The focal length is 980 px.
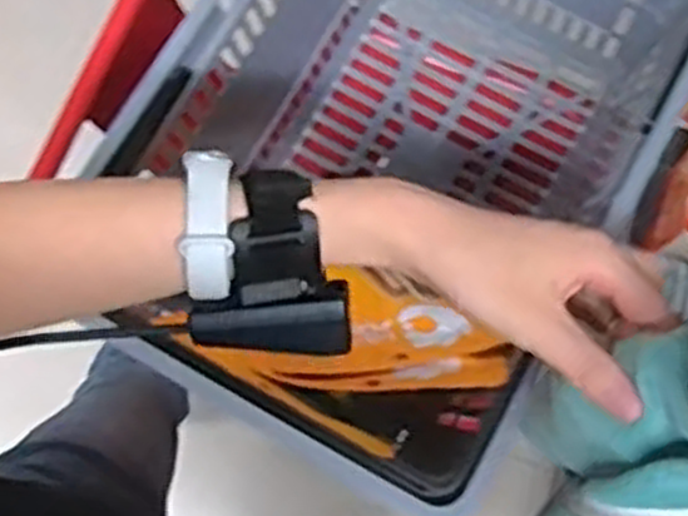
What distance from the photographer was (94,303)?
0.390m

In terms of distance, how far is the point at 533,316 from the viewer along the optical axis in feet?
1.316

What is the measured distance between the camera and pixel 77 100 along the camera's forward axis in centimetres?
64.3

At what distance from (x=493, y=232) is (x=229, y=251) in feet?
0.352

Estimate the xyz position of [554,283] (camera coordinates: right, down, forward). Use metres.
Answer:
(0.087, 0.010, 0.401)

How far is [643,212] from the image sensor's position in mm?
1153

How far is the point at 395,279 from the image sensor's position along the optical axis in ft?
2.165

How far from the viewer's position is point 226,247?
15.27 inches

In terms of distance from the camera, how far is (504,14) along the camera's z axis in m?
0.797

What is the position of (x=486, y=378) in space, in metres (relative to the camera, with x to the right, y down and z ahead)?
(0.082, 0.068, 0.562)

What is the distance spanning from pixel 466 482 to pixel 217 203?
0.773ft

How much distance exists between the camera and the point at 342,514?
4.662 feet

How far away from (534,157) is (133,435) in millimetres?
417

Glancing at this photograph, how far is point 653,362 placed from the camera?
0.383 metres

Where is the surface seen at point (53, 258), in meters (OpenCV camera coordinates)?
(-0.106, 0.000, 0.369)
